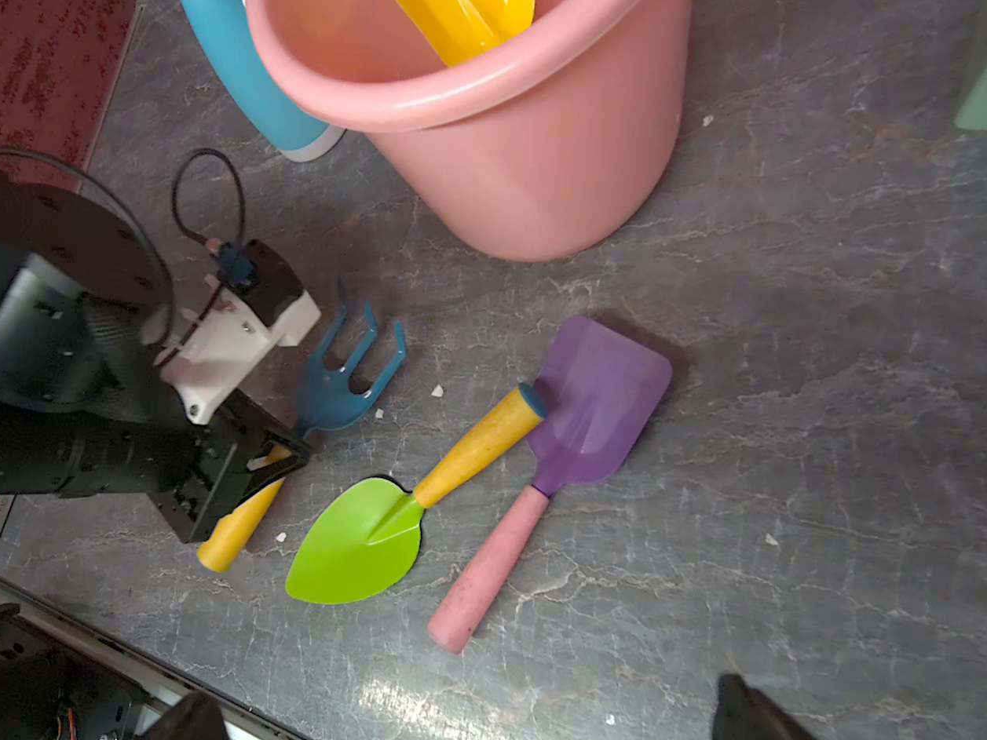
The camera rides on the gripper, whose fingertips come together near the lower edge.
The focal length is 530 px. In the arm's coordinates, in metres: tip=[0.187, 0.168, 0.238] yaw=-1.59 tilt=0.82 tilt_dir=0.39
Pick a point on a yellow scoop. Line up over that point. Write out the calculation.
Yellow scoop: pixel (469, 2)
Spot straight below the gripper: (625, 627)
Gap right in the image ≈ -0.054 m
Gap up in the image ≈ 0.338 m
Image right, in the arm's axes = (cos(yaw), sin(yaw)) = (cos(-1.59), sin(-1.59)) = (-0.019, -1.000)
Image up, in the arm's axes = (-sin(yaw), cos(yaw)) = (1.000, -0.019)
Move = gap right × image right + gap up × image up = -0.054 × (-0.019, -1.000) + 0.338 × (1.000, -0.019) = (0.339, 0.048) m
Target = tip + move = (0.187, 0.168) + (0.339, 0.048) = (0.526, 0.216) m
Distance to move = √(0.339² + 0.048²) = 0.342 m
Lined up already (within 0.02 m)? 0.342 ≥ 0.02, so no
